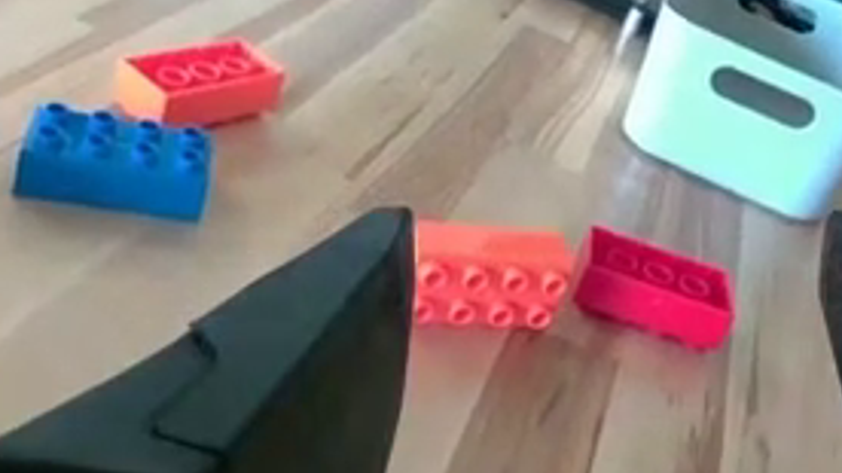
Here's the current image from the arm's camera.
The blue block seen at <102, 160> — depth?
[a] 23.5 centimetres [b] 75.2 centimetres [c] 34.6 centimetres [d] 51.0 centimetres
c

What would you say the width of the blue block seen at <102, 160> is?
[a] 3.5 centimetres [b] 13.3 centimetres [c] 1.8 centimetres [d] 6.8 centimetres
a

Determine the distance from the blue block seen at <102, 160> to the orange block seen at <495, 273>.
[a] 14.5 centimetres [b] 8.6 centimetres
a

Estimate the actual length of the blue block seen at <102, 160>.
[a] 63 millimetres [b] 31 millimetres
a

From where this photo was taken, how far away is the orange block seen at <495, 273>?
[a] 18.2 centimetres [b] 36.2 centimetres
b

